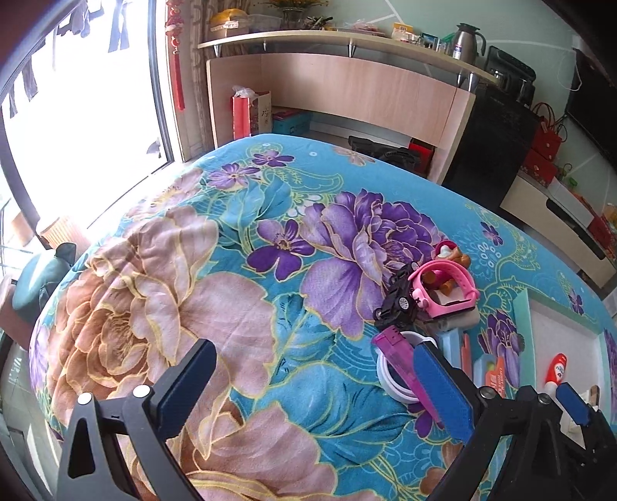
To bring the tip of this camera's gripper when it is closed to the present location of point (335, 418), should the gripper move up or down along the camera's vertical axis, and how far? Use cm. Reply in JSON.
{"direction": "down", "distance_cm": 7.0}

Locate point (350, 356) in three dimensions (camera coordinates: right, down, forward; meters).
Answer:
(0.029, 0.067, 0.176)

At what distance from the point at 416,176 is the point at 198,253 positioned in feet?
1.197

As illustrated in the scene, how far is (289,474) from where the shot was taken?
0.117m

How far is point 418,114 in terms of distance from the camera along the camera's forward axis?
997 millimetres

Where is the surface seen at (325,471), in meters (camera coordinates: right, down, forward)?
(0.008, 0.138, 0.120)

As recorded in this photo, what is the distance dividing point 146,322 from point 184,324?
39mm

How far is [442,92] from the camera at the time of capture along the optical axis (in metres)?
0.831

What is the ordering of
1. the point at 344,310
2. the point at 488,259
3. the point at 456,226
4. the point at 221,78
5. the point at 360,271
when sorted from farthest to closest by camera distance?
1. the point at 221,78
2. the point at 456,226
3. the point at 488,259
4. the point at 360,271
5. the point at 344,310

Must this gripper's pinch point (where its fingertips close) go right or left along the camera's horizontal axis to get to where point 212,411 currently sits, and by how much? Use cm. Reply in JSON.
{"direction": "left", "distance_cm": 7.3}

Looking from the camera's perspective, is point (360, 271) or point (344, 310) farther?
point (360, 271)

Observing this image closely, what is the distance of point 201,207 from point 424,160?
1.337 m

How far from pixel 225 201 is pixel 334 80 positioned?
1296mm

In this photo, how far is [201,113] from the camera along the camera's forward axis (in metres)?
1.037

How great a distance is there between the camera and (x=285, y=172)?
1.074 ft

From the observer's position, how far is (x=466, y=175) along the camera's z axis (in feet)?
3.174

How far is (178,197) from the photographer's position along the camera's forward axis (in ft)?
0.868

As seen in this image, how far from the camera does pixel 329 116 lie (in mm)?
1383

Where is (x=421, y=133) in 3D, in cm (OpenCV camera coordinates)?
(61.6, -78.8, 107.4)

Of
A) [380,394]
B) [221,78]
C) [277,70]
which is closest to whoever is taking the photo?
[380,394]

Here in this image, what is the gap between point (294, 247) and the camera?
237 mm

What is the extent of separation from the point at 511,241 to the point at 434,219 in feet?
0.507

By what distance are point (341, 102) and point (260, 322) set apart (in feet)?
4.675

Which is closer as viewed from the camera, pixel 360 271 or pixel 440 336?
pixel 440 336

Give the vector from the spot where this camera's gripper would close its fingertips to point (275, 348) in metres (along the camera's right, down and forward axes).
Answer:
(-0.029, 0.024, 0.044)

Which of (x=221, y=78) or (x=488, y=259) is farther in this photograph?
(x=221, y=78)

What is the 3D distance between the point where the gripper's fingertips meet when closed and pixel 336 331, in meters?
0.062
